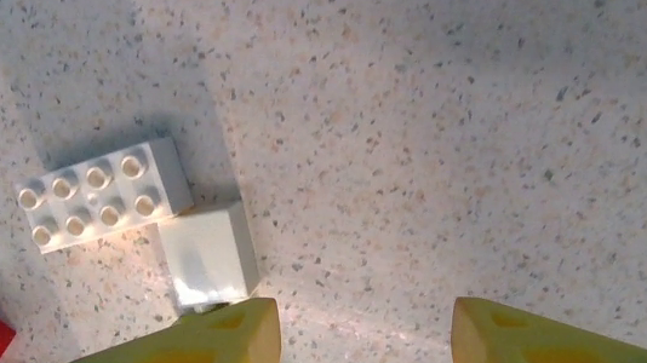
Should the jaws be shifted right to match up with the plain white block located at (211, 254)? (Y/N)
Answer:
N
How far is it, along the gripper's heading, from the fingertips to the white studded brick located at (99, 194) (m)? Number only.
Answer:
0.093
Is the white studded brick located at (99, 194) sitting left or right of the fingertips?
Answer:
left
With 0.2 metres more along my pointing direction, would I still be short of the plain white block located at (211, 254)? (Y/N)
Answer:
N
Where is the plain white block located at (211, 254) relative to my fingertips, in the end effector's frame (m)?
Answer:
0.061 to the left, then 0.052 down, then 0.084 forward
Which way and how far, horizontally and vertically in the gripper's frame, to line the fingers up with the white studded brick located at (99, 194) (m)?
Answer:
0.106 to the left, then 0.029 down
